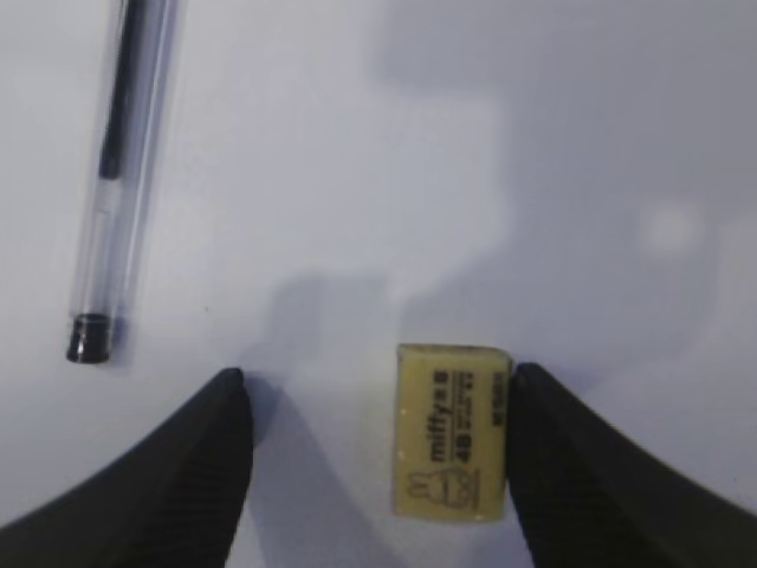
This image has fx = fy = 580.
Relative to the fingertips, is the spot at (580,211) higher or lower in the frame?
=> Higher
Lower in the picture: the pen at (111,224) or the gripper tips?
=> The gripper tips
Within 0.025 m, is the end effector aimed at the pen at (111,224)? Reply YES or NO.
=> NO
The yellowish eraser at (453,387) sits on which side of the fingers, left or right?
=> Right
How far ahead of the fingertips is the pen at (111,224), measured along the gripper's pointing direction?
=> 2 cm
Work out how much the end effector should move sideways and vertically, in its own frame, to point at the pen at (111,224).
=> Left by 6 cm, up by 3 cm
